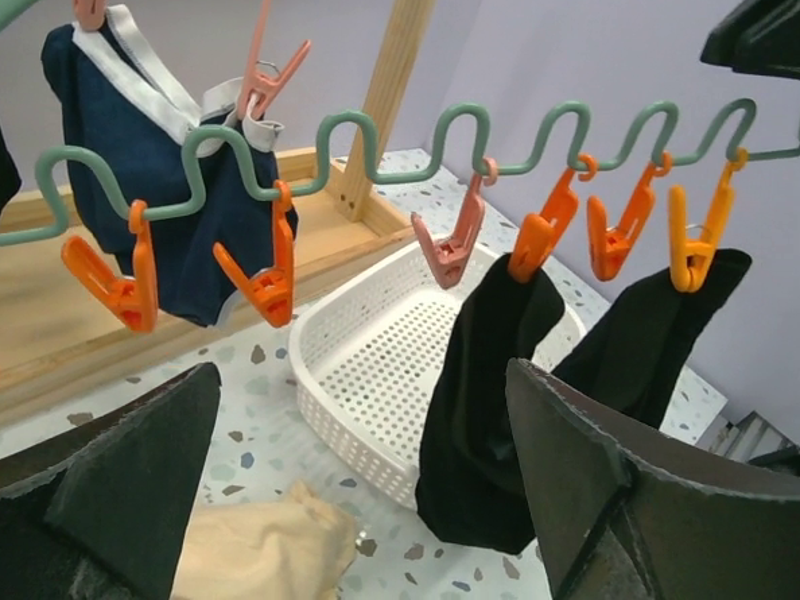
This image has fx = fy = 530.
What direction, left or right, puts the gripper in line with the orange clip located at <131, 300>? Left
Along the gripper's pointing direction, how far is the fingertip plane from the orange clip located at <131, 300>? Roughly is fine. 6 centimeters
